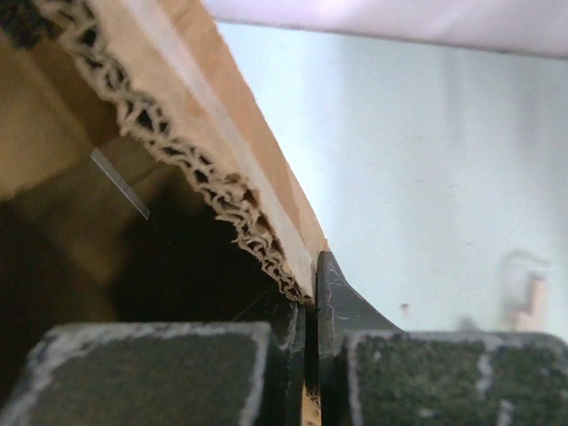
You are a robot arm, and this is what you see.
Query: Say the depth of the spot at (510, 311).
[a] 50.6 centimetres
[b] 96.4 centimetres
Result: [a] 50.6 centimetres
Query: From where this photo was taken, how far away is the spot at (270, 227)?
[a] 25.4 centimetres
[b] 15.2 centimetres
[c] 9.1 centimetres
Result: [c] 9.1 centimetres
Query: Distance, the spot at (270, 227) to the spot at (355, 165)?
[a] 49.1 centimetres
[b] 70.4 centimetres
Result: [a] 49.1 centimetres
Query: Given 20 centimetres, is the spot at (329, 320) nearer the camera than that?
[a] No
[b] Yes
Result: [b] Yes
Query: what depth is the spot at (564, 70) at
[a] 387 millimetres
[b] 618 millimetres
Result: [b] 618 millimetres
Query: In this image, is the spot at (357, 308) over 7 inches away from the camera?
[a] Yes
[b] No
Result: [b] No
